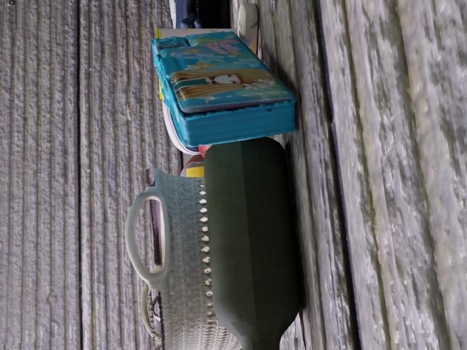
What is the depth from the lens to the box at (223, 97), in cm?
53.9
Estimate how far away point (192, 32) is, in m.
0.670
